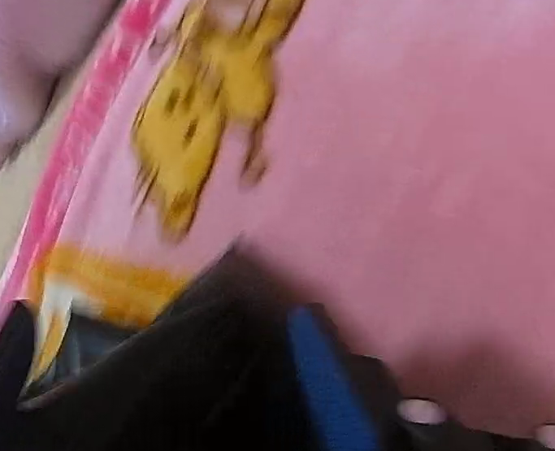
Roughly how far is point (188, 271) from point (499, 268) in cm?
18.2

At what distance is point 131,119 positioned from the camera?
1.313ft

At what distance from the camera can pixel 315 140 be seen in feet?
0.702

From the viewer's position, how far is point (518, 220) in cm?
13.3

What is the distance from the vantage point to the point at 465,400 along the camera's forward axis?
5.25 inches

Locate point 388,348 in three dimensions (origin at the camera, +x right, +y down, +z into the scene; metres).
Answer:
(0.039, 0.041, 0.162)

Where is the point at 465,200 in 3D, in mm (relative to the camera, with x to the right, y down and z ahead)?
(60, -7, 149)

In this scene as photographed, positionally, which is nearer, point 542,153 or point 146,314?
point 542,153

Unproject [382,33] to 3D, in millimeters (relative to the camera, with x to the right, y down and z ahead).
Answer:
(46, -76, 191)

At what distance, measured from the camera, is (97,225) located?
41.0cm

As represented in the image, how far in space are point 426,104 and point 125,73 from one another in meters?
0.339

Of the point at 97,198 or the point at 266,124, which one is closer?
the point at 266,124

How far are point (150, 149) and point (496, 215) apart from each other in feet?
0.899

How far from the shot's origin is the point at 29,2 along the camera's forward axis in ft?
1.855

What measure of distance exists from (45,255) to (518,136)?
0.495 meters

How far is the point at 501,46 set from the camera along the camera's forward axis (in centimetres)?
14.5

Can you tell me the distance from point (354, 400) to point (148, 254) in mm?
257

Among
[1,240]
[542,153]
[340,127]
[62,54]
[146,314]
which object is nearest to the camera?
[542,153]

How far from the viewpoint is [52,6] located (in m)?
0.587

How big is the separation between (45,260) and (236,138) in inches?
13.29

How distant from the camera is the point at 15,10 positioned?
22.41 inches

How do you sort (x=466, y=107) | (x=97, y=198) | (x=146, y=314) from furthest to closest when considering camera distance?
(x=97, y=198), (x=146, y=314), (x=466, y=107)

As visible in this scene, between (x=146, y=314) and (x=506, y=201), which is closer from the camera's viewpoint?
(x=506, y=201)
